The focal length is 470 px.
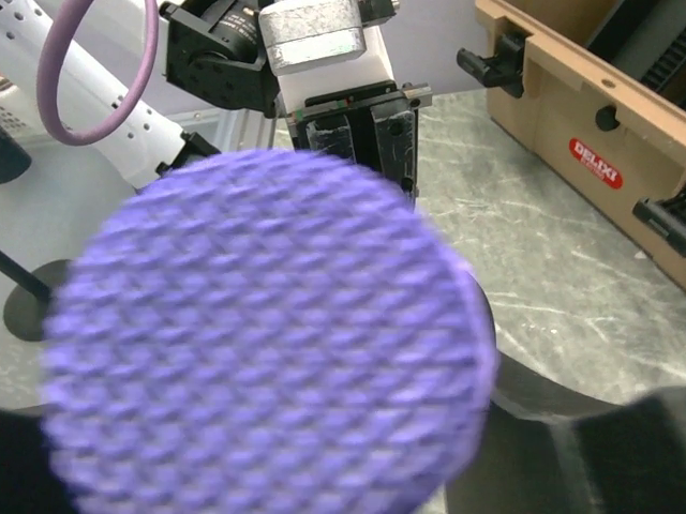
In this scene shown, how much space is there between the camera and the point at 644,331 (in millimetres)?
431

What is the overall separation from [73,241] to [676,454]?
0.734 m

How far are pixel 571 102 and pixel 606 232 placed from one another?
151mm

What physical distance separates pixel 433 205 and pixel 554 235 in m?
0.146

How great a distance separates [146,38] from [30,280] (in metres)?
0.379

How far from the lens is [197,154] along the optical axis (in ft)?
1.582

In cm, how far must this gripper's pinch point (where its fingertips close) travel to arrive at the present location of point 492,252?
40.4

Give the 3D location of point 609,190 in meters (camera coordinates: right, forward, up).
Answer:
(0.284, 0.478, 0.071)

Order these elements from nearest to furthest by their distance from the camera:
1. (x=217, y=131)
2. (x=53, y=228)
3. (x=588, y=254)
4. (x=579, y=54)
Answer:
(x=579, y=54) < (x=588, y=254) < (x=53, y=228) < (x=217, y=131)

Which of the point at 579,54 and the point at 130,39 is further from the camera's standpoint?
the point at 579,54

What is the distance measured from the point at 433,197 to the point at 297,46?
40.6 centimetres

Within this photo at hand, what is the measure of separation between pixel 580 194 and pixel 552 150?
0.063m

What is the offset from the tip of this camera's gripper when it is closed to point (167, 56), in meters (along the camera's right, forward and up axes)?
(-0.121, 0.171, 0.154)

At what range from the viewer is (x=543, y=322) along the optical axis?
1.500ft

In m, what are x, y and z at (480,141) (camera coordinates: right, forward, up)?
(0.188, 0.624, 0.157)

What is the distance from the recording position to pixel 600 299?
0.460m

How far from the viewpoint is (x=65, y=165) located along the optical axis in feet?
2.495

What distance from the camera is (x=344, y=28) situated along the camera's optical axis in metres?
0.198

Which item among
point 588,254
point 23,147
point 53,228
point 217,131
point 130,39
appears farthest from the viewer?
point 23,147

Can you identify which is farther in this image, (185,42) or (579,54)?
(579,54)

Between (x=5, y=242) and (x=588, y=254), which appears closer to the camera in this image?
(x=588, y=254)

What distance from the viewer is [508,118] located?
0.594 m

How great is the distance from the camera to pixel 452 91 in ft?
2.412

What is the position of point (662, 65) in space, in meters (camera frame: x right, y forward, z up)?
(0.331, 0.457, 0.198)

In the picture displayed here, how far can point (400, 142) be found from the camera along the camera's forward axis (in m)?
0.246

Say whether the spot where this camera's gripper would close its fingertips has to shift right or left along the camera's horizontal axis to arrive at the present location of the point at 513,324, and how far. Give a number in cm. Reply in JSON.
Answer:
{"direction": "right", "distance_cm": 17.0}

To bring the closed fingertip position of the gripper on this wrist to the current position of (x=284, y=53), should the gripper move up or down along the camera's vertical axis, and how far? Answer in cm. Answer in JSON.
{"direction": "up", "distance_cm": 10.6}
